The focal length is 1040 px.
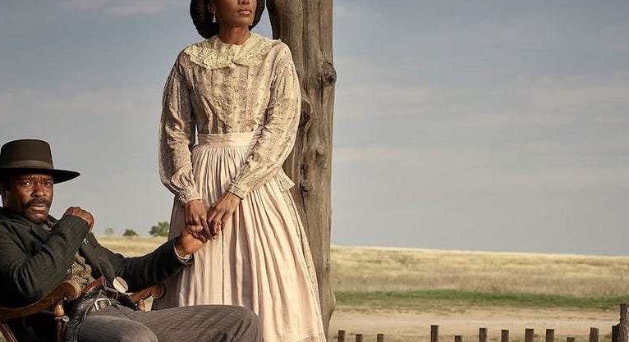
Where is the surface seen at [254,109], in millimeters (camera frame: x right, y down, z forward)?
(-271, -280, 4731)

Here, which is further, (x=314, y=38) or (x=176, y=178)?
(x=314, y=38)

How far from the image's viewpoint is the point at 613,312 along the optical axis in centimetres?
1944

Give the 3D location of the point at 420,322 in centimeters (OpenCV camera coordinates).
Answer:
(171, 246, 1685)

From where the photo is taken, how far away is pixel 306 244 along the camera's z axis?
478cm

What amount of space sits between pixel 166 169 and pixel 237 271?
1.96 feet

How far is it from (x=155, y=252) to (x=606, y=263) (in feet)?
85.6

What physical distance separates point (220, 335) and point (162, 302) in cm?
62

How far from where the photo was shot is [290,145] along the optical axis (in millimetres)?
4737

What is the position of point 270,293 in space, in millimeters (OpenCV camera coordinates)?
(-196, 544, 4634)

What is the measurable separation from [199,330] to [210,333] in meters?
0.06

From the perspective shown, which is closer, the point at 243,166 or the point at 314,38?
the point at 243,166

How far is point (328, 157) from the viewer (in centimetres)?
564

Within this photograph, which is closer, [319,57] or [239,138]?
[239,138]

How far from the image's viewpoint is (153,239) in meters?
27.5

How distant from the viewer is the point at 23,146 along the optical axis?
14.8 feet

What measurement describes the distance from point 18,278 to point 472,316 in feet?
49.1

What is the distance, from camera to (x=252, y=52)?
4802mm

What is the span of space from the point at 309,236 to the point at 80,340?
1.74 metres

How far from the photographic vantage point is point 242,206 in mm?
4669

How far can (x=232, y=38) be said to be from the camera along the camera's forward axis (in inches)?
190
